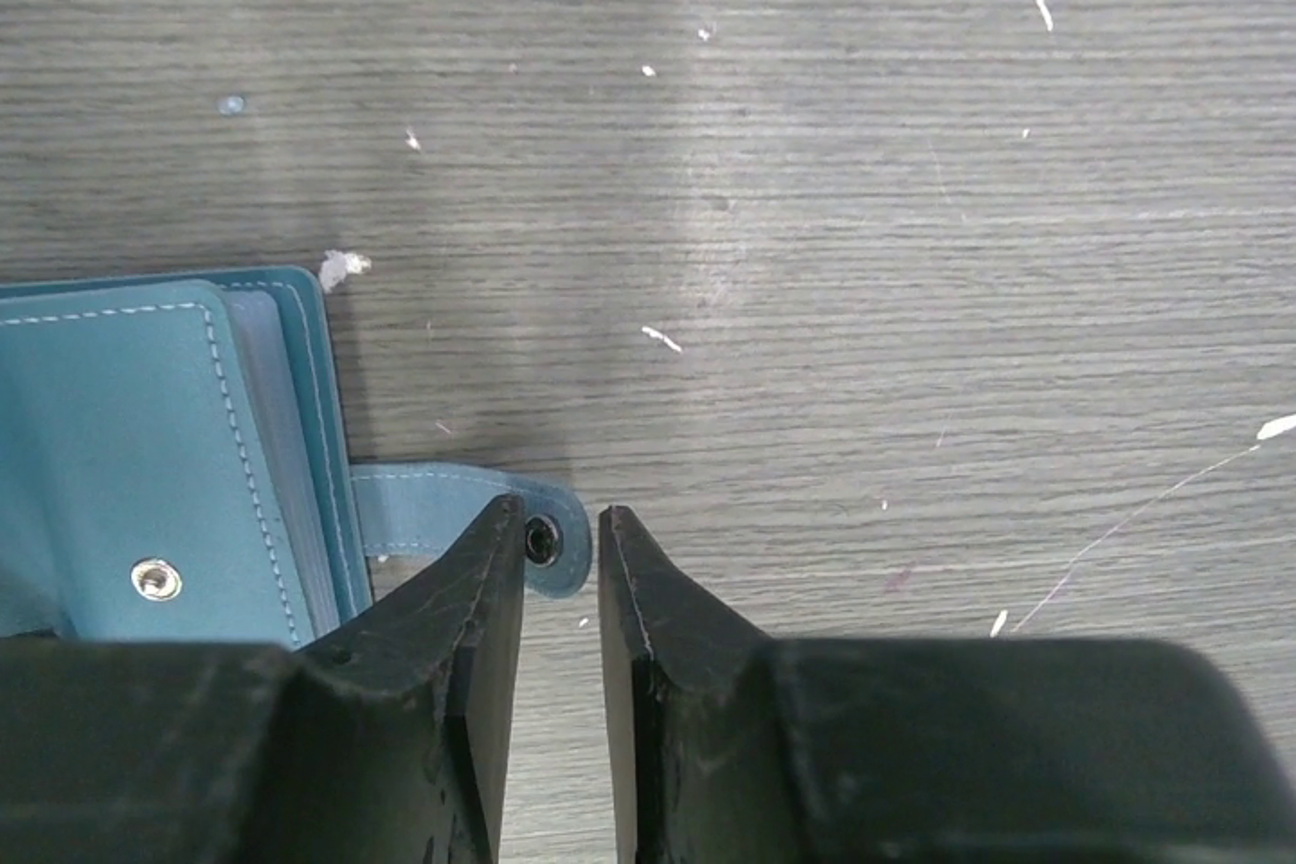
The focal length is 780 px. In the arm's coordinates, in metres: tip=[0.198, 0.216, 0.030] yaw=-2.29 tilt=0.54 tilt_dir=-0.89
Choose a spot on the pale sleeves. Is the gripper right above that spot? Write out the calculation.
Pale sleeves: pixel (274, 432)
Where the gripper would land: (551, 482)
Offset right in the picture ≈ -0.050 m
Offset up in the picture ≈ 0.021 m
Picture right, in the arm's axes = (cos(yaw), sin(yaw)) = (cos(-2.29), sin(-2.29)) = (-0.659, -0.752)
Picture up, in the arm's axes = (-sin(yaw), cos(yaw)) = (0.752, -0.659)
Move = offset right × picture right + offset up × picture up = -0.050 × (-0.659, -0.752) + 0.021 × (0.752, -0.659) = (0.049, 0.024) m
Goal = tip + move = (0.198, 0.216) + (0.049, 0.024) = (0.247, 0.240) m
Length of the move = √(0.049² + 0.024²) = 0.055 m
Lined up (within 0.02 m)? 0.055 ≥ 0.02, so no
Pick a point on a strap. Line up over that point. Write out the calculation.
Strap: pixel (429, 503)
Where the gripper would land: (551, 482)
Offset right in the picture ≈ -0.026 m
Offset up in the picture ≈ -0.003 m
Picture right, in the arm's axes = (cos(yaw), sin(yaw)) = (cos(-2.29), sin(-2.29)) = (-0.659, -0.752)
Picture up, in the arm's axes = (-sin(yaw), cos(yaw)) = (0.752, -0.659)
Move = offset right × picture right + offset up × picture up = -0.026 × (-0.659, -0.752) + (-0.003) × (0.752, -0.659) = (0.015, 0.022) m
Goal = tip + move = (0.198, 0.216) + (0.015, 0.022) = (0.213, 0.238) m
Length of the move = √(0.015² + 0.022²) = 0.027 m
Lined up before moving (within 0.02 m)? 0.027 ≥ 0.02, so no
